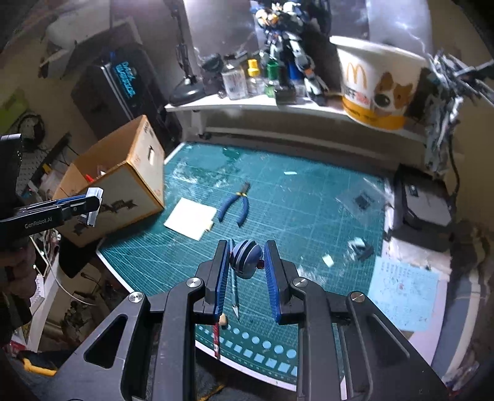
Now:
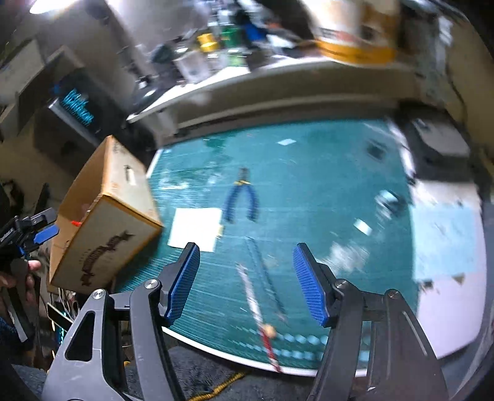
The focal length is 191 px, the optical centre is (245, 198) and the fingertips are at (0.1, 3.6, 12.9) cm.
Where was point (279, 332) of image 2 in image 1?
[229, 324]
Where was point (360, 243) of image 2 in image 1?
[322, 273]
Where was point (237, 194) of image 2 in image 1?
[235, 202]
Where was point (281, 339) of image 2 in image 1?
[229, 330]
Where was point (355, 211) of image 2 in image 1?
[327, 246]
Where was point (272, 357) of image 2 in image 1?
[216, 343]
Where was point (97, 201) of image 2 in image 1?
[119, 166]
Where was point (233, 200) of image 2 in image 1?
[230, 206]
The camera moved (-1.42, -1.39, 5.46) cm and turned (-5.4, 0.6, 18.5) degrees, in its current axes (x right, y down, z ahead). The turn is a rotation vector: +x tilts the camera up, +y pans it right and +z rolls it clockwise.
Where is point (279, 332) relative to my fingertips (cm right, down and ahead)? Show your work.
Match in image 1: (229, 324)
Lens distortion: too large to triangulate
Depth ≈ 20.4 cm
Right of the camera ≈ 4.5 cm
Down from the camera ≈ 17.7 cm
From the fingertips = (right, down, depth) - fingertips = (4.5, 17.7, 20.4) - (0.1, 3.6, 12.9) = (4.4, 14.1, 7.5) cm
If I closed now, would that point be between the fingertips? no
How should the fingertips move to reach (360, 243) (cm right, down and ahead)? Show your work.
Match in image 1: (322, 273)
Lens distortion: too large to triangulate
Depth ≈ 22.0 cm
Right of the camera ≈ 15.7 cm
Down from the camera ≈ 6.0 cm
From the fingertips = (right, down, depth) - fingertips = (15.7, 6.0, 22.0) - (0.1, 3.6, 12.9) = (15.6, 2.4, 9.1) cm
If I closed now, would that point be between the fingertips? no
